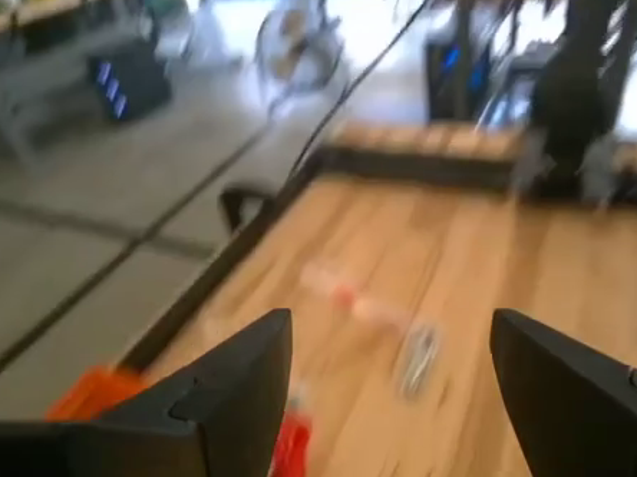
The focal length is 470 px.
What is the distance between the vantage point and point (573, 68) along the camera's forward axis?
509mm

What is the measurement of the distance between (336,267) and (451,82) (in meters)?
2.095

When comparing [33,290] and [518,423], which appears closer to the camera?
[518,423]

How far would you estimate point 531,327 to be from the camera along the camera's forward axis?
91 millimetres

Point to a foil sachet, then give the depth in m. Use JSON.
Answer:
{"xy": [418, 355], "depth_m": 0.444}

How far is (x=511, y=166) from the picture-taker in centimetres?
65.0

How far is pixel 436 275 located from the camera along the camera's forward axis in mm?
531

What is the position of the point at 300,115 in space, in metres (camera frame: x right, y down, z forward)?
(-0.114, -0.823, 3.146)

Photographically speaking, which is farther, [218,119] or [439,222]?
[218,119]

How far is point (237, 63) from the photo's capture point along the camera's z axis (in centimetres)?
426.4

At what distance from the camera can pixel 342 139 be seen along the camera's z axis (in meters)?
0.825

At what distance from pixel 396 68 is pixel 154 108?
6.152 feet

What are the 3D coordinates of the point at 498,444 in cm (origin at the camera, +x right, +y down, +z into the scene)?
(14.6, 16.8, 36.1)

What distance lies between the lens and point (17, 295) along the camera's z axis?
6.977 ft

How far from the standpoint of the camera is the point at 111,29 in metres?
3.774

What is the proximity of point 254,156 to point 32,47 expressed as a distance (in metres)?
1.936

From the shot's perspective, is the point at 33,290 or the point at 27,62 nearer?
the point at 33,290

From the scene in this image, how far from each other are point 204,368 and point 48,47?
4.146 metres
